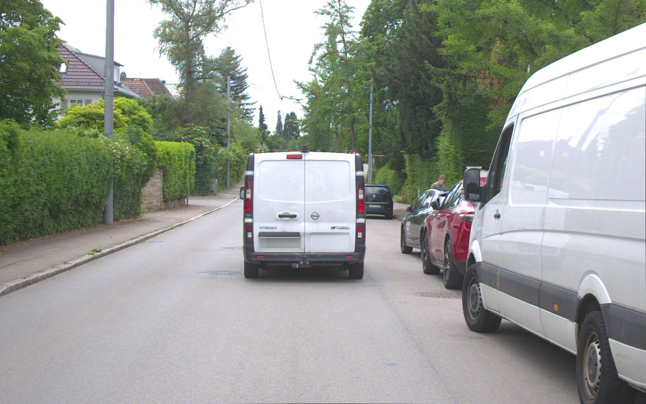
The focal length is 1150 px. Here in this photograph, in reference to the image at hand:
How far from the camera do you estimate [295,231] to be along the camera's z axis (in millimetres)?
16523

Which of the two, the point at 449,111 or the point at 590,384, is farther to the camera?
the point at 449,111

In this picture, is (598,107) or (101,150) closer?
(598,107)

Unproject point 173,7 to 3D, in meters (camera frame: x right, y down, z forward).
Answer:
(-9.61, -12.32, 75.00)

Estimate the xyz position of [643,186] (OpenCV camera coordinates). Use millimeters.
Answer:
(1927, -67, 6882)

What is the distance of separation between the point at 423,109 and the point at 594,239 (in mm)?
42523

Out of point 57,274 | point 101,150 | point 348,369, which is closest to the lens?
point 348,369

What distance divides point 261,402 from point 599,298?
7.80 feet

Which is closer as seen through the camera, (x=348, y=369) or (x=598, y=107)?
(x=598, y=107)

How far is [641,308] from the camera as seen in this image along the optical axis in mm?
6750

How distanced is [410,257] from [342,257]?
6880 millimetres

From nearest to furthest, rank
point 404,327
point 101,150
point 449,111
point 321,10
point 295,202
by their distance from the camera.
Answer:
point 404,327 → point 295,202 → point 101,150 → point 449,111 → point 321,10

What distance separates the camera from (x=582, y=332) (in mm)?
8004

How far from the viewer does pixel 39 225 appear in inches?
996

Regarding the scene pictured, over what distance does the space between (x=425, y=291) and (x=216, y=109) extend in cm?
6364

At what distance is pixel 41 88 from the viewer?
4032 cm

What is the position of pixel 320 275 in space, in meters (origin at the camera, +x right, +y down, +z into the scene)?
(0.00, 1.21, 18.26)

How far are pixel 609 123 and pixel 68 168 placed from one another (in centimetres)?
2036

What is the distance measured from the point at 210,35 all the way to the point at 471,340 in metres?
68.0

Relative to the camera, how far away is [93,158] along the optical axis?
96.3 feet

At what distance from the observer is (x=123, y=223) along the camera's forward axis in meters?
34.3

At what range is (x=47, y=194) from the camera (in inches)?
991

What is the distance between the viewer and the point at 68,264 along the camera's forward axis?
65.5ft
